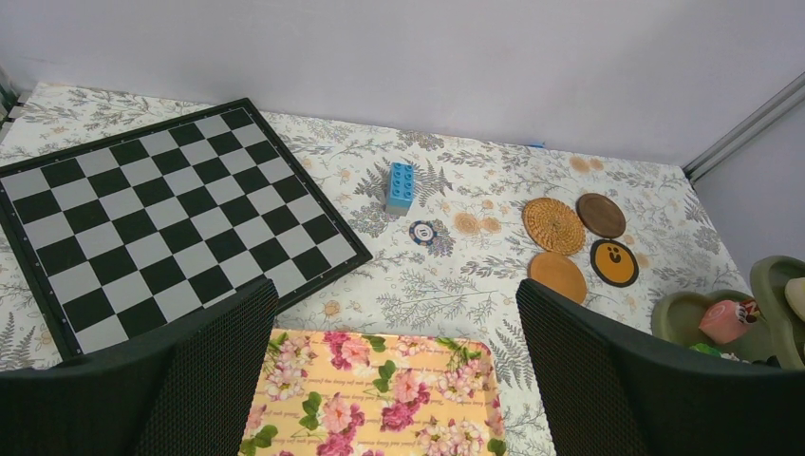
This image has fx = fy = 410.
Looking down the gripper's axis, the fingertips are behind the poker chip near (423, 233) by 29 centimeters.
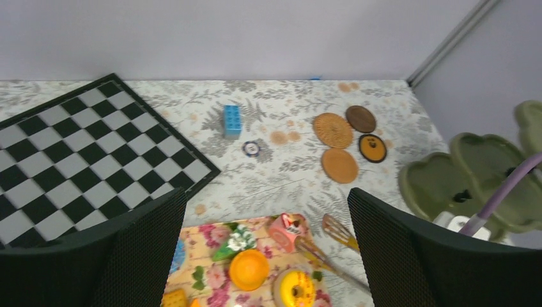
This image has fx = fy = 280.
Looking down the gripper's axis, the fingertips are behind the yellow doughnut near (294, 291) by 4 centimeters.
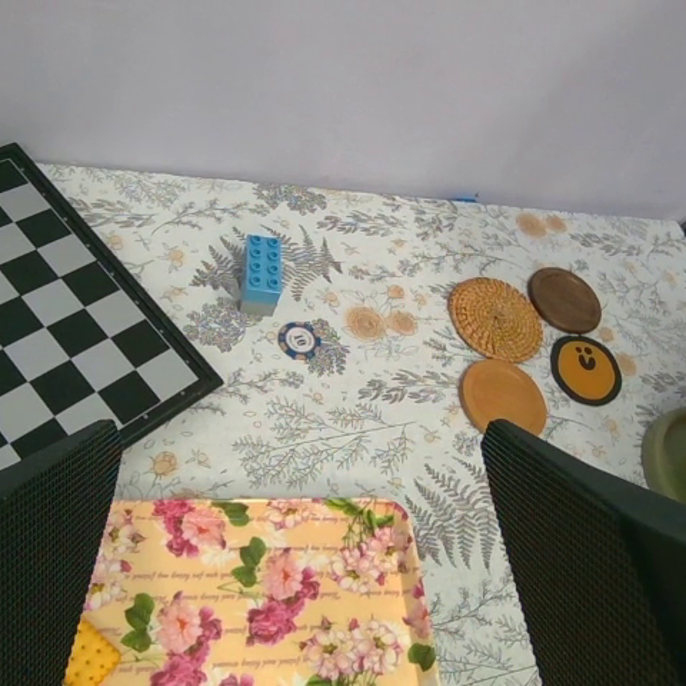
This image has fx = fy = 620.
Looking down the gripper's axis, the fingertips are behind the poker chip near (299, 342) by 29 centimeters.
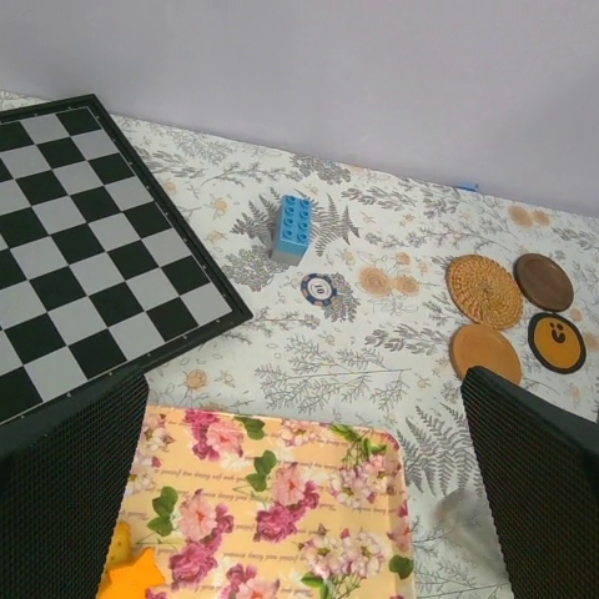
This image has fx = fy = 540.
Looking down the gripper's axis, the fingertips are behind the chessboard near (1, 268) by 23 centimeters.
